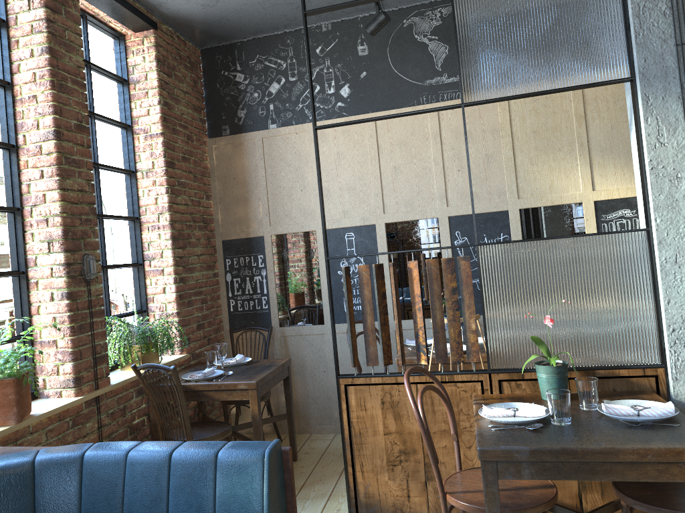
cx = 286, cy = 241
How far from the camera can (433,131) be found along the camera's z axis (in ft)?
14.8

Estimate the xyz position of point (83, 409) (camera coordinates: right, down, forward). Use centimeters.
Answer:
(-107, 89, 313)

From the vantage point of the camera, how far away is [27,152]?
3163 mm

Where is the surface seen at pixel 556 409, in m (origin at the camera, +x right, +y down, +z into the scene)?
(1.01, 0.63, 2.19)

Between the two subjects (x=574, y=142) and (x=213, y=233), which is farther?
(x=213, y=233)

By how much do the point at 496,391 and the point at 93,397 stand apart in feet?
6.74

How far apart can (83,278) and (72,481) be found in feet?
4.51

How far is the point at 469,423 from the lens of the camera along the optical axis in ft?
9.08

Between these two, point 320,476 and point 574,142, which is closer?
point 320,476

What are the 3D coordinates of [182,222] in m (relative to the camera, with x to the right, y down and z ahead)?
(-0.79, -0.14, 4.47)

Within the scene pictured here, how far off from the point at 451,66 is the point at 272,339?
8.47 ft

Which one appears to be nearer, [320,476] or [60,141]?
[60,141]

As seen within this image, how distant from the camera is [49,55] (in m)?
3.15

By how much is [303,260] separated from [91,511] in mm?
3009

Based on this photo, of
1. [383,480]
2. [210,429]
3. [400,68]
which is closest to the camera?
[383,480]

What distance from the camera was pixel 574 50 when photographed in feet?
8.75

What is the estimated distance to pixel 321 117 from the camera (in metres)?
4.79

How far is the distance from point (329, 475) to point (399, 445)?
1.16 metres

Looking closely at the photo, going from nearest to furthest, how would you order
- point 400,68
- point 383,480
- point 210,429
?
point 383,480 < point 210,429 < point 400,68

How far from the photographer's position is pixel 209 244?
489cm

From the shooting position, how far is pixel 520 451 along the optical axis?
200 centimetres

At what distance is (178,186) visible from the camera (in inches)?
175

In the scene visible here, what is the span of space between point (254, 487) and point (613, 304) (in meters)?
1.79
